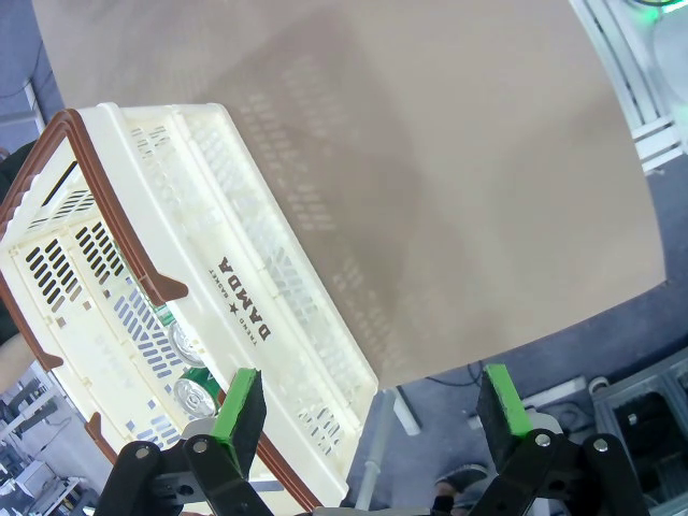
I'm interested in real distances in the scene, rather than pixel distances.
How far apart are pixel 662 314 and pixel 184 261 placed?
158.3 centimetres

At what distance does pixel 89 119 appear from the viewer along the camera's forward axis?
0.21 m

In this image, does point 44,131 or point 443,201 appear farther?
point 443,201

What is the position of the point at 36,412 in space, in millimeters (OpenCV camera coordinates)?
(-2508, 1207, 2304)

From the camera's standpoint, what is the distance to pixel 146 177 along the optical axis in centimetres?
24.5

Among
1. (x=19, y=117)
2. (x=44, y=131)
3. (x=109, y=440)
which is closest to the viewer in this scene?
(x=44, y=131)

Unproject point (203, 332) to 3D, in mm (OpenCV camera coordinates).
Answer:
(-93, 45, 246)

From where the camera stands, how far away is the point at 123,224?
216mm

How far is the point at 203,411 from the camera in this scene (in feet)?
1.18

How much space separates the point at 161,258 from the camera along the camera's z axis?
236 millimetres

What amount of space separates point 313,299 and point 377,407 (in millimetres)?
1289

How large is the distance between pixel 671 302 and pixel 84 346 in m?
1.69

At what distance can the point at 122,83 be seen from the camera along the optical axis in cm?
40.2

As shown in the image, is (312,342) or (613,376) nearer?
(312,342)

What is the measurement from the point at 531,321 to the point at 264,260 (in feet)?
0.92

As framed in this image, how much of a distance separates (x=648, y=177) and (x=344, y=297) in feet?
3.95

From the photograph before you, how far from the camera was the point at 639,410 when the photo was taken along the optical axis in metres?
1.03

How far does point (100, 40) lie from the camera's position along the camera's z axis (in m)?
0.39

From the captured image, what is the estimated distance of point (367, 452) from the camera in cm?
162.8

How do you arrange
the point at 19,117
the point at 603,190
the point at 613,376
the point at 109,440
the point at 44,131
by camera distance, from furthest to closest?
the point at 19,117
the point at 613,376
the point at 109,440
the point at 603,190
the point at 44,131

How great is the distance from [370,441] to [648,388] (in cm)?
119.0

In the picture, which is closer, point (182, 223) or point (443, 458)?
point (182, 223)

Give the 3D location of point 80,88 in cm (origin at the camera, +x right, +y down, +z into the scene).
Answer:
(-37.0, -24.7, 42.0)
